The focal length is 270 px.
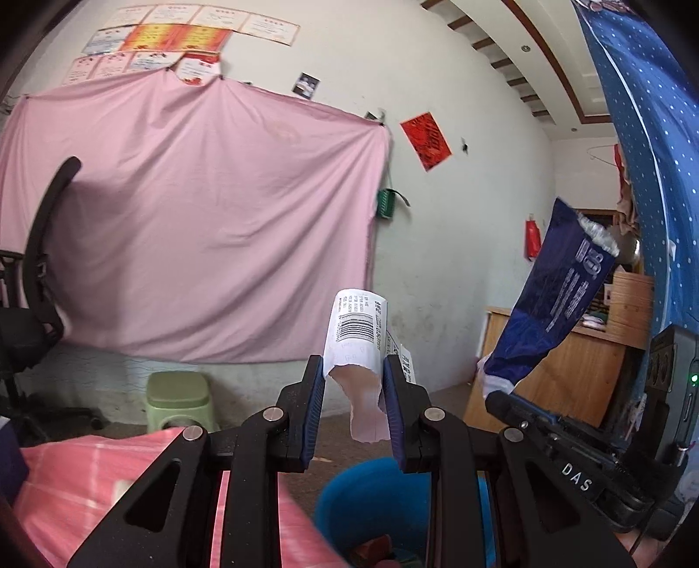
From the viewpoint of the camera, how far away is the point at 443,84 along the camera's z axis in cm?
142.7

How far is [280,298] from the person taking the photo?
3.379 ft

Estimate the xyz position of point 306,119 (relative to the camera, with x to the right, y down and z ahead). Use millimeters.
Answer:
(-192, -759, 976)

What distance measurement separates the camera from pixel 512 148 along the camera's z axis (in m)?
1.995

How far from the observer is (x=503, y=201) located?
1930 mm

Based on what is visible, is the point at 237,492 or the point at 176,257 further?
the point at 176,257

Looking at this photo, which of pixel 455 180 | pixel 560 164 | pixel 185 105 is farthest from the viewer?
pixel 560 164

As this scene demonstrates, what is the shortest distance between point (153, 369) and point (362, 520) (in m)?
0.932

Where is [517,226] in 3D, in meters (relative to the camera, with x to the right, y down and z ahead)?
(1.573, -0.646, 2.115)

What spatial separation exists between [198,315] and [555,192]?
13.843ft

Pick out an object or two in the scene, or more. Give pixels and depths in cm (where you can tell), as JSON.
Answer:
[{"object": "torn white paper box", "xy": [356, 337], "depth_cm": 11.4}, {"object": "green stool", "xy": [179, 400], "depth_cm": 68.1}, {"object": "pink bedcover", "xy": [88, 490]}, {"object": "pink sheet", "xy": [197, 219], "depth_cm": 83.6}, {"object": "black office chair", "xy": [31, 306]}, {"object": "blue bin", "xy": [376, 507], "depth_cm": 37.9}]

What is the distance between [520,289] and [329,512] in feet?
8.698

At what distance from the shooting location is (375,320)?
12.5 centimetres

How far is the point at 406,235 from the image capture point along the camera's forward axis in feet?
4.574

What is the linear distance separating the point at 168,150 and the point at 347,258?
0.888 m

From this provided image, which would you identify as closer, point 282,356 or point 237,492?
point 237,492

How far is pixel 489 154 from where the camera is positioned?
1.770 metres

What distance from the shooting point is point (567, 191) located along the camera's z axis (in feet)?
8.604
